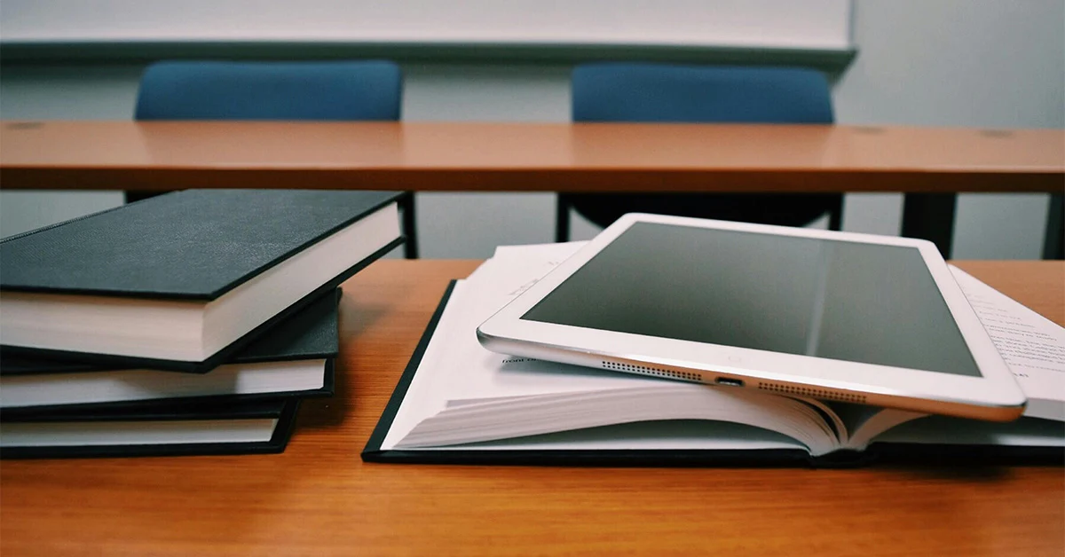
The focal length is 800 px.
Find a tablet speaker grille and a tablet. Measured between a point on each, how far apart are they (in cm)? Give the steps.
Tablet speaker grille: at (811, 392), depth: about 24.4 cm
Tablet: at (767, 317), depth: about 28.4 cm
Offset in the image plane: about 2.1 cm
Depth offset = 28.4 - 24.4 = 4.0 cm
Distance = sqrt(offset in the image plane^2 + depth offset^2) = sqrt(2.1^2 + 4.0^2) = 4.5 cm
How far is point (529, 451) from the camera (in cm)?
26.9
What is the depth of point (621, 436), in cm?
27.6
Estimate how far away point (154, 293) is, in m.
0.240
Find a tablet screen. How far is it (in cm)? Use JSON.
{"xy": [765, 296], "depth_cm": 30.2}
